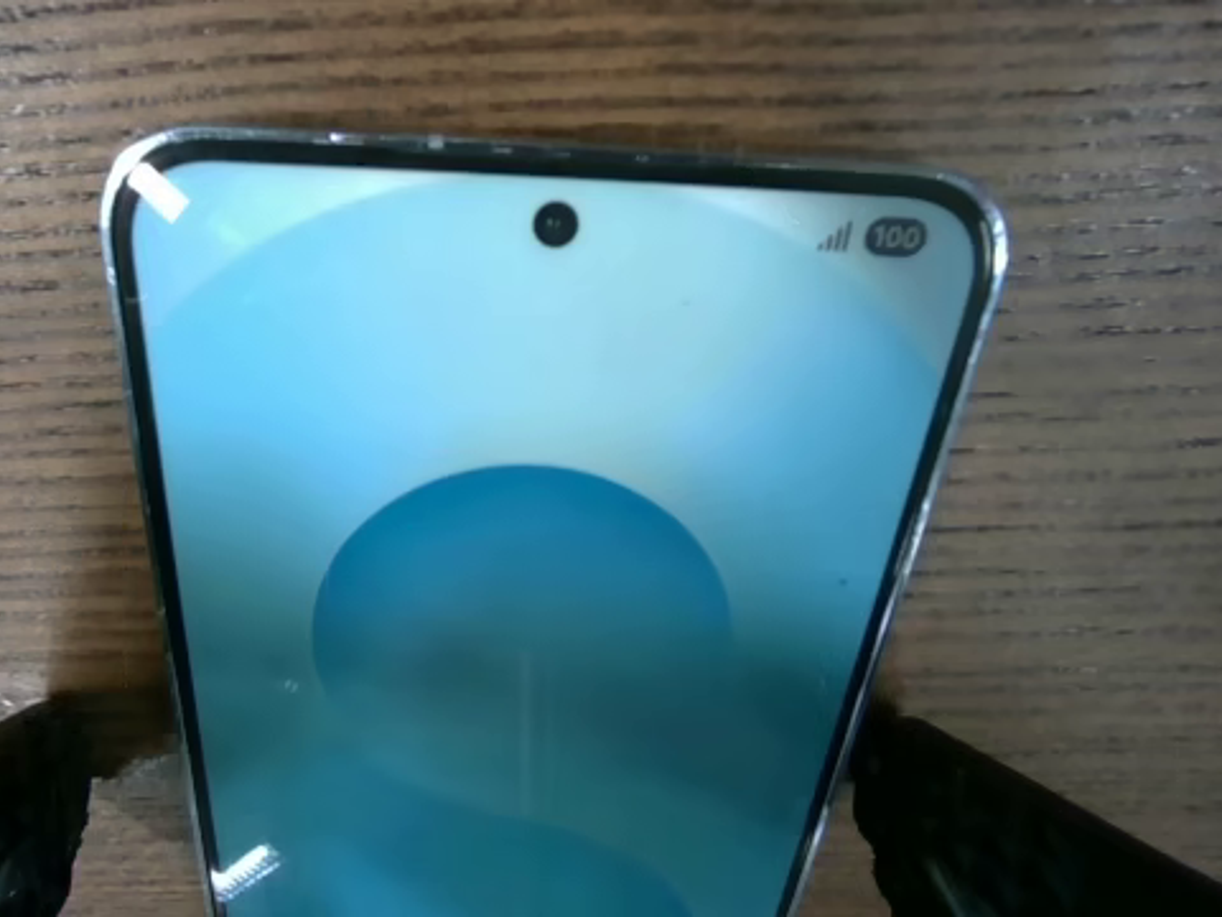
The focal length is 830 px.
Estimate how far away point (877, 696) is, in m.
0.098
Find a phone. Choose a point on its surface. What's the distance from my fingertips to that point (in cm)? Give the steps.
Where the fingertips would meet: at (481, 753), depth: about 9.5 cm
Phone: at (548, 383), depth: about 7.3 cm
Forward = object depth - fingertip depth = 7.3 - 9.5 = -2.2 cm
Right of the fingertips: about 0.6 cm
Down from the fingertips: about -4.1 cm
Distance = sqrt(forward^2 + right^2 + down^2) = sqrt((-2.2)^2 + 0.6^2 + (-4.1)^2) = 4.7 cm
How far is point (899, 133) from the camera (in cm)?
7.1
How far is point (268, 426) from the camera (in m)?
0.075
